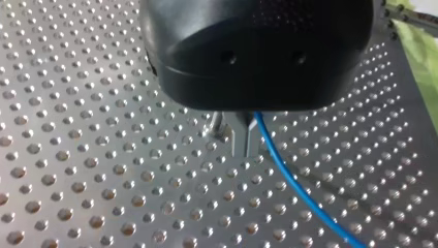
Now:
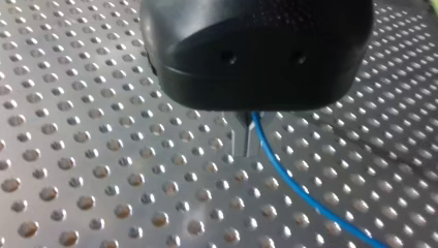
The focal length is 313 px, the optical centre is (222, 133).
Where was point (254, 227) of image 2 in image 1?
out of view
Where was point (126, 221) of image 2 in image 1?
out of view
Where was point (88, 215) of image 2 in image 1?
out of view
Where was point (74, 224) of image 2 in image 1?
out of view
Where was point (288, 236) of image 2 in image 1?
out of view
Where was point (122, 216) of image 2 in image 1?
out of view
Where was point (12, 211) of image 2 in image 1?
out of view
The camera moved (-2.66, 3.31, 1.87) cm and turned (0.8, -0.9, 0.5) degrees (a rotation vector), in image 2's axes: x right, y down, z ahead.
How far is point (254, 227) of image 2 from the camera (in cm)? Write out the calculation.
In image 1: out of view, so can't triangulate
Estimated depth ≈ 17.9 cm
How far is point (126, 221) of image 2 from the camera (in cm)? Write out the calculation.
In image 1: out of view, so can't triangulate
Estimated depth ≈ 16.7 cm
